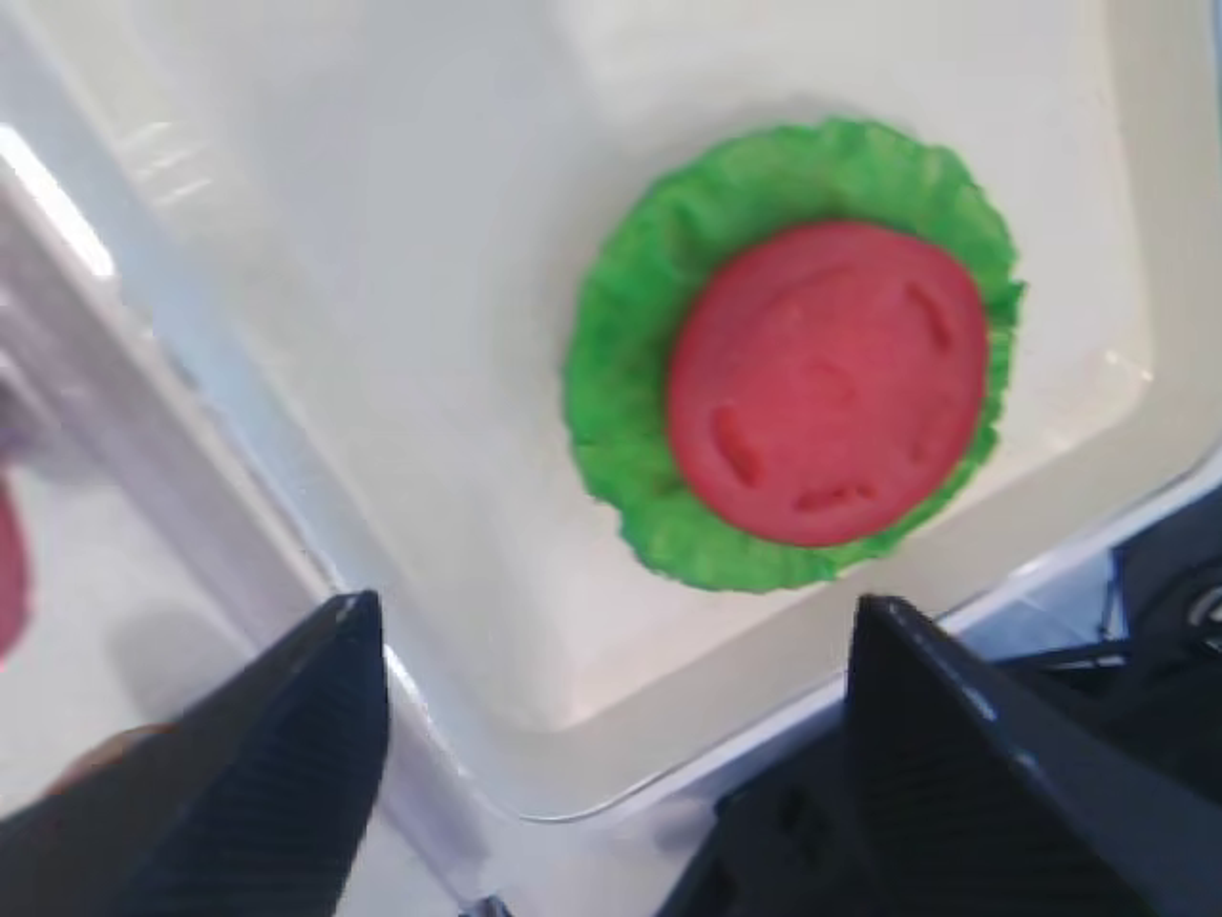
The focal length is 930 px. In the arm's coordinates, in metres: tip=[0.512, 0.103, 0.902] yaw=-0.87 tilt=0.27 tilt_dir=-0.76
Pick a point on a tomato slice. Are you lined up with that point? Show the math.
Tomato slice: at (825, 384)
Spot straight below the gripper: (481, 372)
Offset right in the picture ≈ 0.072 m
Offset up in the picture ≈ 0.003 m
Picture right, in the arm's axes = (cos(yaw), sin(yaw)) = (cos(-0.87), sin(-0.87)) = (0.645, -0.764)
Picture up, in the arm's axes = (-sin(yaw), cos(yaw)) = (0.764, 0.645)
Move = offset right × picture right + offset up × picture up = 0.072 × (0.645, -0.764) + 0.003 × (0.764, 0.645) = (0.049, -0.053) m
New position = tip + move = (0.512, 0.103) + (0.049, -0.053) = (0.561, 0.050) m
Distance to move = √(0.049² + (-0.053)²) = 0.072 m
Lined up (within 0.02 m)? 0.072 ≥ 0.02, so no
